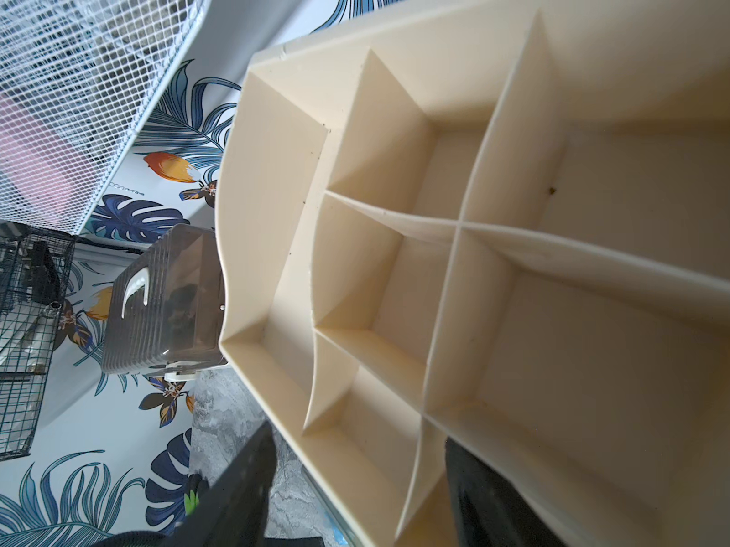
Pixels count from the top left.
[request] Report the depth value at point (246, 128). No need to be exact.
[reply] 0.16 m
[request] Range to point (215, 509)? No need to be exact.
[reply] 0.06 m
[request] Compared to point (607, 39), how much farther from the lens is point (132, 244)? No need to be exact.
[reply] 0.68 m
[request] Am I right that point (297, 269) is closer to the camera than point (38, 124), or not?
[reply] yes
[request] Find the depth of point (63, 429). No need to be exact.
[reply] 0.62 m
